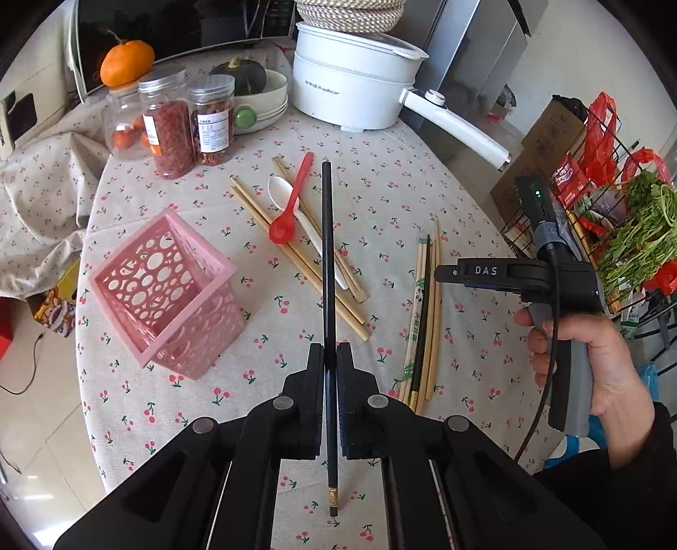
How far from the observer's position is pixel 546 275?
0.474 feet

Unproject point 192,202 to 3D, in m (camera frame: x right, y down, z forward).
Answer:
(-0.167, -0.101, 0.271)

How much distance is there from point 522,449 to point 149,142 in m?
0.595

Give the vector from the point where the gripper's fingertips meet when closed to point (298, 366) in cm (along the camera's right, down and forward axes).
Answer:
(-2.8, 3.5, 8.6)

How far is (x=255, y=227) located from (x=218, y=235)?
42 mm

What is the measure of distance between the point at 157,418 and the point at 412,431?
214 millimetres

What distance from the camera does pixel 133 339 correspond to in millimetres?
108

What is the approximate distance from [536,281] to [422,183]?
11.01 inches

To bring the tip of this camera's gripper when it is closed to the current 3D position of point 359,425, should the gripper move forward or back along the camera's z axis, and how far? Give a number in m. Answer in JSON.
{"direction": "back", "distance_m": 0.061}

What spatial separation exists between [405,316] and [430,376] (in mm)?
68

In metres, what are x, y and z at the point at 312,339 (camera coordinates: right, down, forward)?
(-0.016, 0.048, 0.231)

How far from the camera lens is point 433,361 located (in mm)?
237

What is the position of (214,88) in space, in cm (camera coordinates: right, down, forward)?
(-13.3, -22.5, 21.0)

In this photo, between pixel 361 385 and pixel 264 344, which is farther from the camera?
pixel 264 344

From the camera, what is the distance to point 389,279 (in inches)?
10.93

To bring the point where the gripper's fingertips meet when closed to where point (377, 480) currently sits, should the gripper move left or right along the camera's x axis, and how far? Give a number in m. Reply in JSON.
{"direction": "right", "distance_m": 0.041}

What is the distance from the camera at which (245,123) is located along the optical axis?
27.7 cm

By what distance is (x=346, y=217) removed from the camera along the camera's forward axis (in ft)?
1.012

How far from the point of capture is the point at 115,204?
9.63 inches

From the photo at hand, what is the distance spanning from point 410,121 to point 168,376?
2.235 feet

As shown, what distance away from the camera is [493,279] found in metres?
0.176

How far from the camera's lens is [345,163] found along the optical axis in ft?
1.176

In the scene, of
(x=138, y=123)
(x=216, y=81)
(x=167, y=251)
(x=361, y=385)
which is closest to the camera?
(x=361, y=385)

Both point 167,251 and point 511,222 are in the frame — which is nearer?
point 167,251

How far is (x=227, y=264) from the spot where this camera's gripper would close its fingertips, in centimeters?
7.5

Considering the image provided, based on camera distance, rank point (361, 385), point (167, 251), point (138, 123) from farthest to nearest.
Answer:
1. point (138, 123)
2. point (167, 251)
3. point (361, 385)

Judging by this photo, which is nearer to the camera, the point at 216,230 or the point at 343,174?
the point at 216,230
